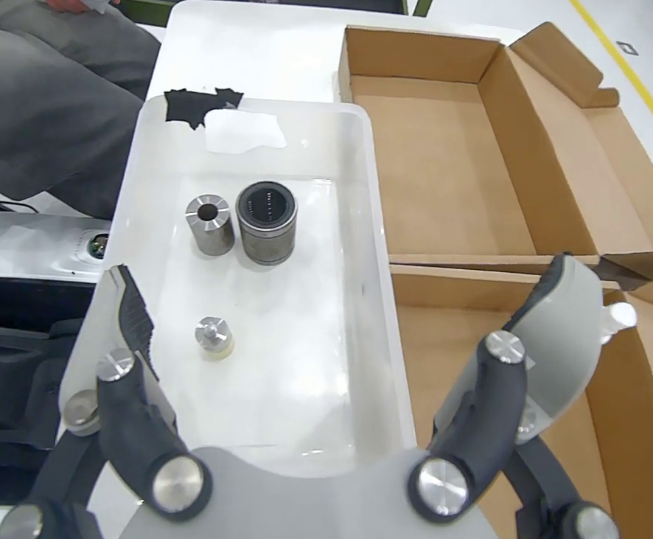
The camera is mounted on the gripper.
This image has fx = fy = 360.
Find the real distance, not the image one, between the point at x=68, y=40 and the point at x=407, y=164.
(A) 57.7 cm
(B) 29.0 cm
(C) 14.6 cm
A
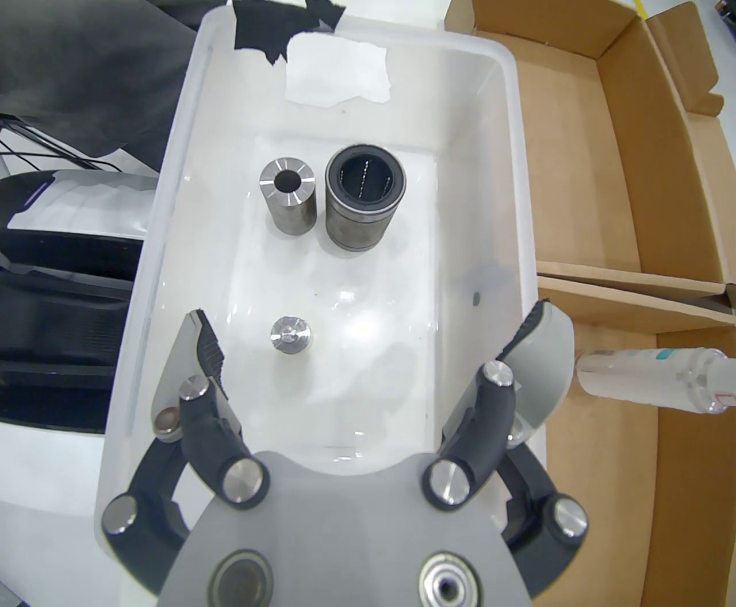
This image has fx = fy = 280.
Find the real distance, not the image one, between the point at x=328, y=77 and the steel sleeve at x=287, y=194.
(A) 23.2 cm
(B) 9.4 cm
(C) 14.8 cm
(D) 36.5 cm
B
